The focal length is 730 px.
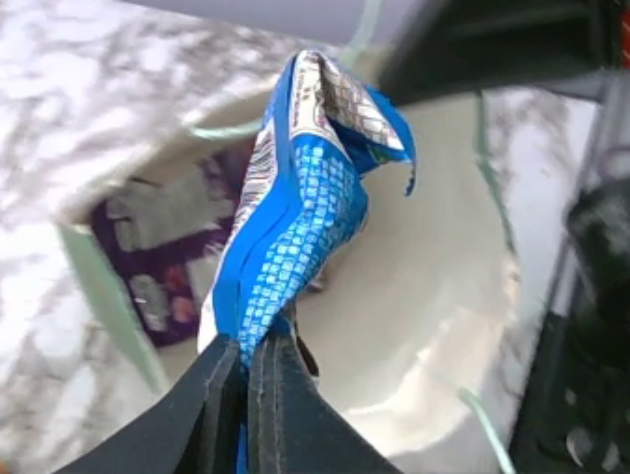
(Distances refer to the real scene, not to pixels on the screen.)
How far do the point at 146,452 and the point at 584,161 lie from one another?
61.9 centimetres

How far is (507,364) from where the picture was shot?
522mm

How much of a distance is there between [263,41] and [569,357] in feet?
1.459

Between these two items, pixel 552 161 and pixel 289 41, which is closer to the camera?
pixel 552 161

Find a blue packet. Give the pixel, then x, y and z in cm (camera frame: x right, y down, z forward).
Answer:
(299, 221), at (-0.3, -0.3, 14.6)

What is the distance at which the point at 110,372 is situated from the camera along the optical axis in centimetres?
52.5

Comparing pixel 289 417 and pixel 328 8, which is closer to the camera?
pixel 289 417

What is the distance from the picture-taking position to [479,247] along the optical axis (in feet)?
1.281

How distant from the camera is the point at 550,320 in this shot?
53.5cm

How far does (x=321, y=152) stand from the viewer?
151 mm

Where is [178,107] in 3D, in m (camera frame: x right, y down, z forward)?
(-0.133, -0.125, 0.706)

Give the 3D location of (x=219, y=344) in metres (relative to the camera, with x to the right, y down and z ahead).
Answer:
(-0.018, 0.020, 0.133)

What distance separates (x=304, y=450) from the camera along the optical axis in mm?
84

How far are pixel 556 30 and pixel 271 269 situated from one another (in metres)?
0.175

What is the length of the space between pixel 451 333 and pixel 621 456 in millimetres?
172

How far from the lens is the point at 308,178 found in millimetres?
149

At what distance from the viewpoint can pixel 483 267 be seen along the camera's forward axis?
0.384 metres

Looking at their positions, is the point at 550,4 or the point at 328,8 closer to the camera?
the point at 550,4
